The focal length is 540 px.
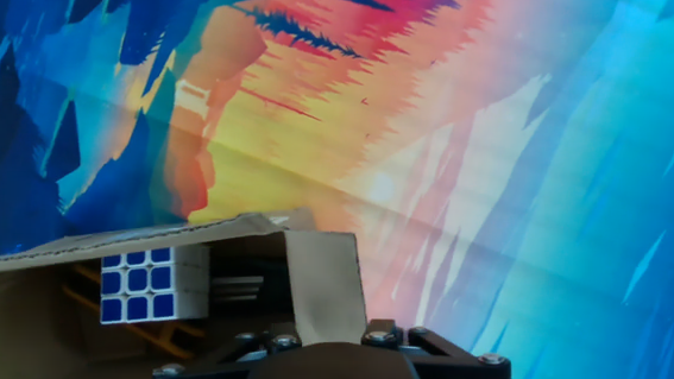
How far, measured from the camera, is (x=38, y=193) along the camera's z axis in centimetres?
45.0

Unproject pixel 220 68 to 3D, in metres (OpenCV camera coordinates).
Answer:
(-0.094, -0.098, 0.436)

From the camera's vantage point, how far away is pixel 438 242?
1.423 ft

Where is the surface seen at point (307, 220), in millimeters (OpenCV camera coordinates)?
(-24, 25, 435)

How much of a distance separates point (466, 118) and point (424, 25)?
8.0 cm

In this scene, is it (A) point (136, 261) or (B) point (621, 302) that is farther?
(B) point (621, 302)

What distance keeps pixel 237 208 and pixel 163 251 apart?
0.079 meters

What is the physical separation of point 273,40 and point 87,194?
200 mm

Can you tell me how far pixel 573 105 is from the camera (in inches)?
16.59

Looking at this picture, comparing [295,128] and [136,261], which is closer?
[136,261]

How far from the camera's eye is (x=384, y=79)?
42.9cm

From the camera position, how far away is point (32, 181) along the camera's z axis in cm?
45.0

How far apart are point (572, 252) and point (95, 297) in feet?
1.255

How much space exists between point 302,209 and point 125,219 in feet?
0.487

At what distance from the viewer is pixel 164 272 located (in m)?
0.379

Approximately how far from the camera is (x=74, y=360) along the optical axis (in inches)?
16.92

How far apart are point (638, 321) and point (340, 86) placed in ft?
0.993

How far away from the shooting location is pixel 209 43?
435 mm

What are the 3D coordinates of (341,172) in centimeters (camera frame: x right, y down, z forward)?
(0.4, -1.4, 43.5)

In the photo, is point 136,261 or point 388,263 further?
point 388,263

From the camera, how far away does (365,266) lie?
17.26 inches
